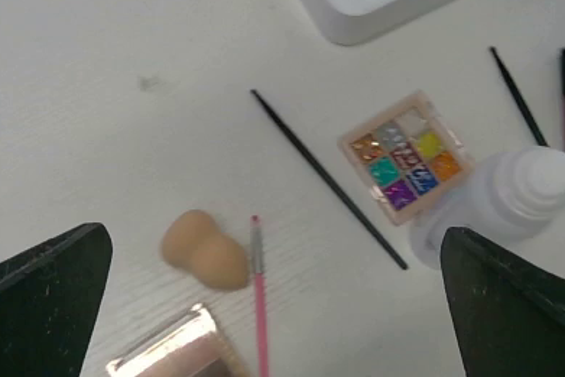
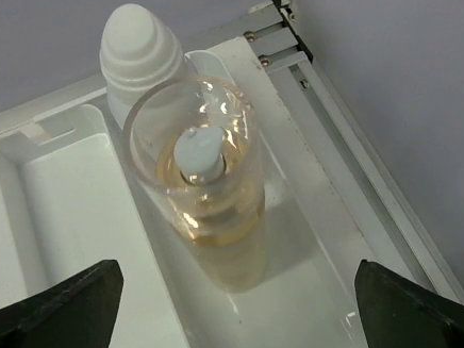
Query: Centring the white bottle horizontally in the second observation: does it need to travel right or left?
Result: right
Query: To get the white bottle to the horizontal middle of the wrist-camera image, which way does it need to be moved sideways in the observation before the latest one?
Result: left
